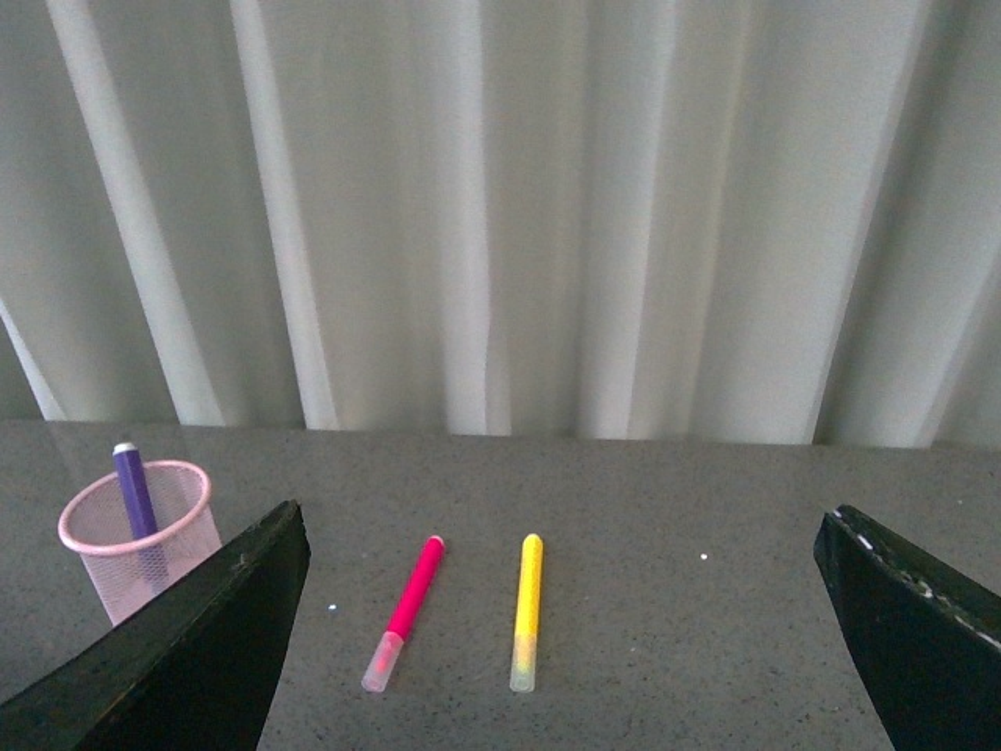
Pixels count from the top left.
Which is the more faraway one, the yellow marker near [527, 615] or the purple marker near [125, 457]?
My answer is the yellow marker.
